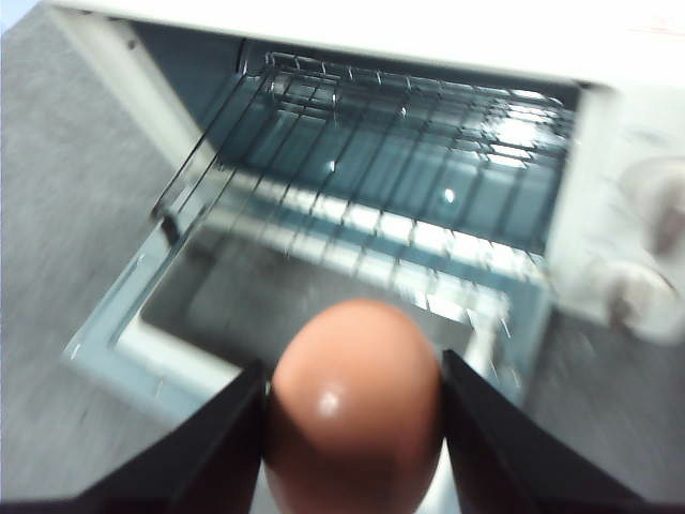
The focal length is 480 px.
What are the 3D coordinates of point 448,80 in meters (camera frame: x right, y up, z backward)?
(0.074, 0.132, -0.365)

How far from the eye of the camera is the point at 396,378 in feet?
0.334

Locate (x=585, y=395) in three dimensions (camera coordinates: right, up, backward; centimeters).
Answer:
(14.3, -8.5, -29.5)

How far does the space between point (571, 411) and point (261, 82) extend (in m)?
0.340

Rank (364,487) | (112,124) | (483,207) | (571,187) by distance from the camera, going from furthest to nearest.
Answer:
(112,124)
(483,207)
(571,187)
(364,487)

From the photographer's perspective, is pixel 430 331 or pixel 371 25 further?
pixel 430 331

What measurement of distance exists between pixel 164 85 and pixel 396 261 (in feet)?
0.663

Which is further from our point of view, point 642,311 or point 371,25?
point 642,311

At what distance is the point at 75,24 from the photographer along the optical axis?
26.9 cm

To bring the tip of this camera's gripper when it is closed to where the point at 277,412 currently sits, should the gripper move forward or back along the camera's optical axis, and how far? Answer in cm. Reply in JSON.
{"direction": "back", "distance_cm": 1.8}

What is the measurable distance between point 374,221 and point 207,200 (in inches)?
7.32

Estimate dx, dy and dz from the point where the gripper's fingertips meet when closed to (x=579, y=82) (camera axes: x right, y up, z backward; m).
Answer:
(0.076, 0.088, -0.040)

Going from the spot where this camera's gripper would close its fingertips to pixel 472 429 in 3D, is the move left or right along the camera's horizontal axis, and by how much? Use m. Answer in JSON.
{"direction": "right", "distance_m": 0.022}

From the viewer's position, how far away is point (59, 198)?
1.579 ft

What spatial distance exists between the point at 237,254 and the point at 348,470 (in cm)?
32.4

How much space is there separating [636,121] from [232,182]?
0.295 m

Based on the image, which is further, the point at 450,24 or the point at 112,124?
the point at 112,124

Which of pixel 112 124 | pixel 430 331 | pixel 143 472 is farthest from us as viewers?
pixel 112 124

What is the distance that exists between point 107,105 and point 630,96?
53.8cm

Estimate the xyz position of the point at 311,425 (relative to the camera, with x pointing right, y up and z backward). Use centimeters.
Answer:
(-0.8, -3.5, -9.9)

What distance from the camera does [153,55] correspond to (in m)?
0.306

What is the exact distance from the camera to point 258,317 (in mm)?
370

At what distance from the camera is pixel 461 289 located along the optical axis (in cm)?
34.5

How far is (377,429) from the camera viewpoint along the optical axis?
0.097m

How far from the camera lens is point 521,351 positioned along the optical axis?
12.44 inches

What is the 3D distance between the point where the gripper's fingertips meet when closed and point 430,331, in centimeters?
22.0

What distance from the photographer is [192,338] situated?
0.372 metres
